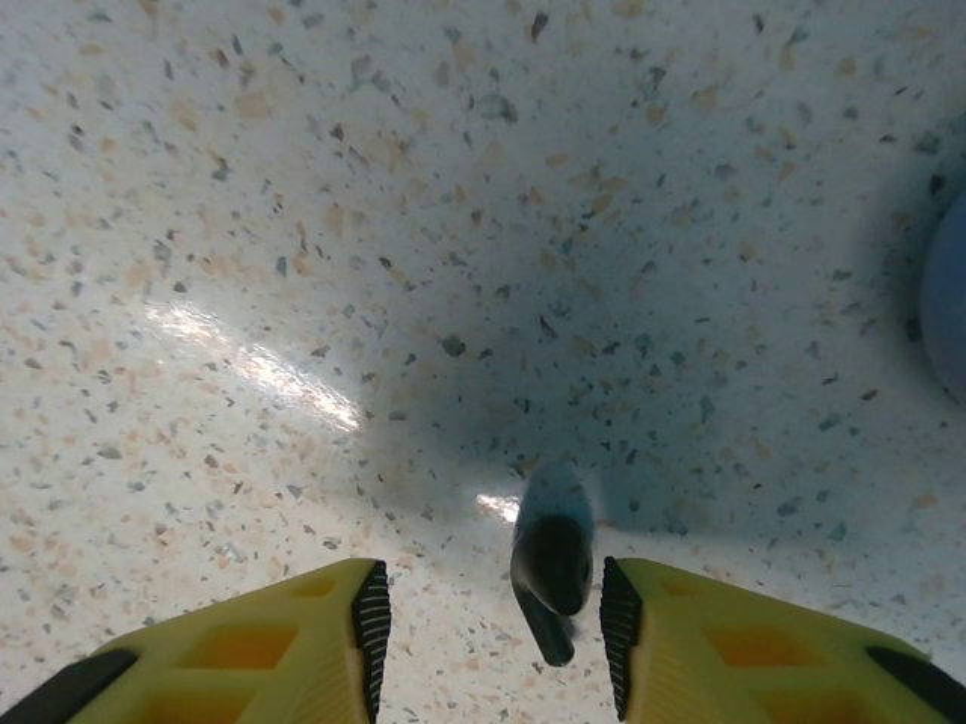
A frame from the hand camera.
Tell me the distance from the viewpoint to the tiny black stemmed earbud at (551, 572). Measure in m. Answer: 0.095 m.
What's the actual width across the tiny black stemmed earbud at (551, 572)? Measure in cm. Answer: 1.4 cm.
